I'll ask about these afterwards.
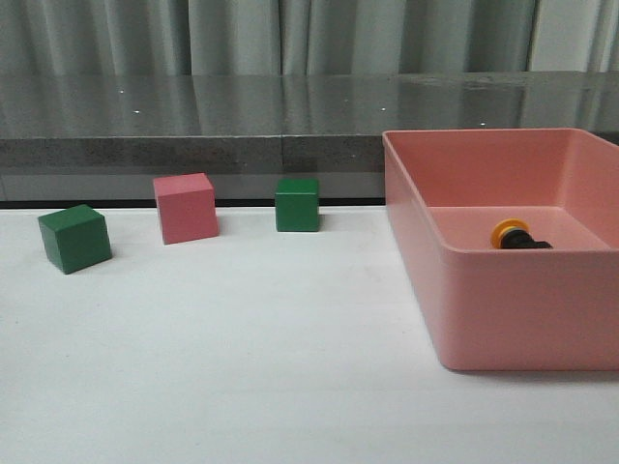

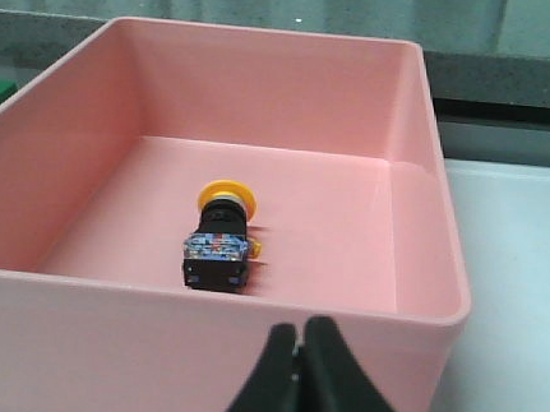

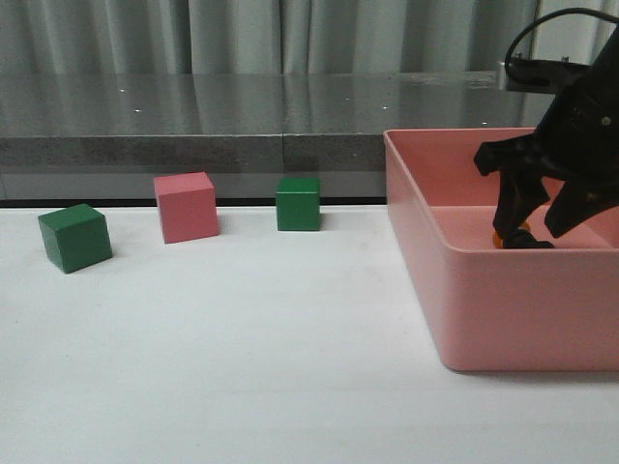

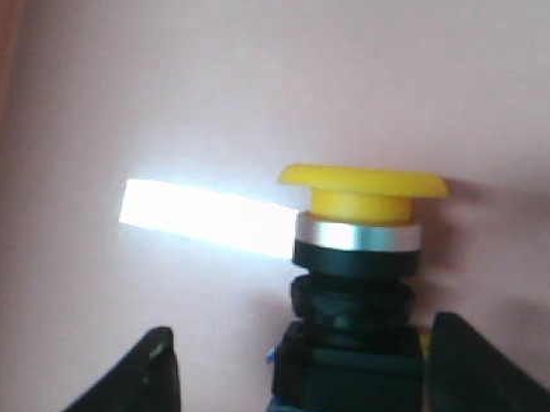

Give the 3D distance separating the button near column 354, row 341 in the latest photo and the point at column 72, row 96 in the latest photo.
4.2 inches
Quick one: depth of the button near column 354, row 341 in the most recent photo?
5.1 inches
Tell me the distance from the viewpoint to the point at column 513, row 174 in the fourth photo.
6.4 inches
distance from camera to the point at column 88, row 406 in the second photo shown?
10.5 inches
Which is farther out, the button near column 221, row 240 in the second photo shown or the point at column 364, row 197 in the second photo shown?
the point at column 364, row 197 in the second photo shown
